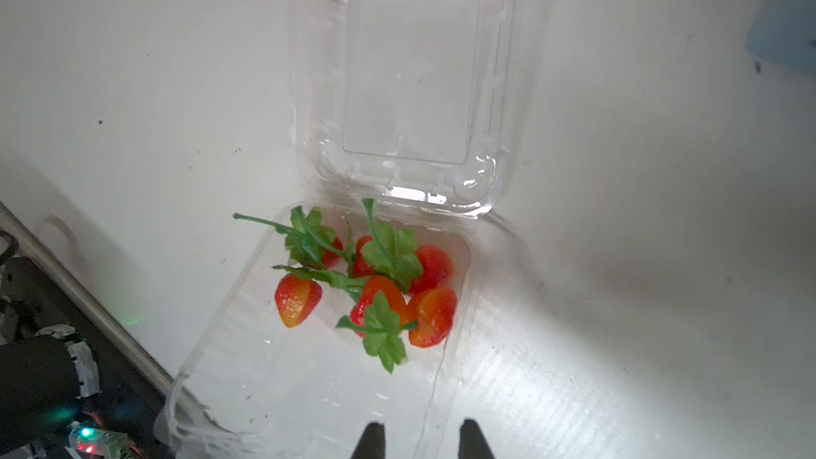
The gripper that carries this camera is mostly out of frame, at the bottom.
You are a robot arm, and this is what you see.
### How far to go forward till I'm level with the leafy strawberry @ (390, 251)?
Looks like 2.7 inches.

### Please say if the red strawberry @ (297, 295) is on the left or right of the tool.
Left, judging by the image.

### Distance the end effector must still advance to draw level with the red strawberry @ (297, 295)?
Around 2.7 inches forward.

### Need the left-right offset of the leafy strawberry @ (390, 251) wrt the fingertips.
0.3 inches to the left or so.

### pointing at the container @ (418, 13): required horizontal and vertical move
0.1 inches to the right and 4.0 inches up.

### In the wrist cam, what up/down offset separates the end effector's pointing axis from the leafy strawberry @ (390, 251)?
0.7 inches up.

